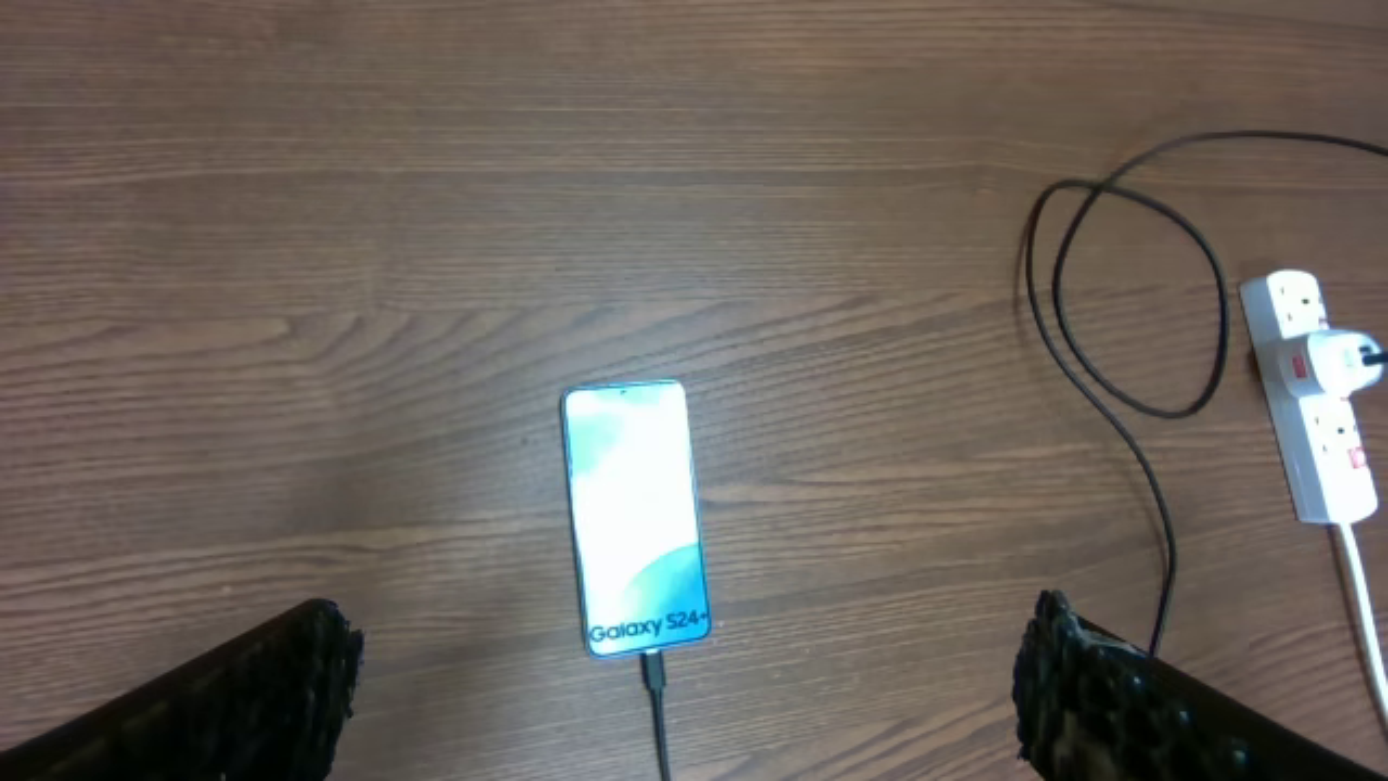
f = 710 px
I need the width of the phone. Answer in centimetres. 7.4
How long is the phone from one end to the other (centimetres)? 15.8
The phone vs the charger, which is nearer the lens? phone
